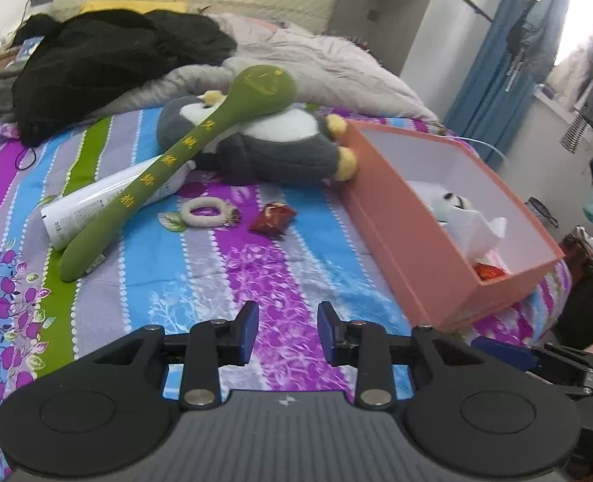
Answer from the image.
The z-distance from the camera to point column 57, row 180 is 34.8 centimetres.
Comparing how far point column 353, row 304 and point column 85, row 123 are from the camera, the farther is point column 85, row 123.
Depth-wise, of point column 245, row 46 and point column 348, row 251, the nearer is point column 348, row 251.
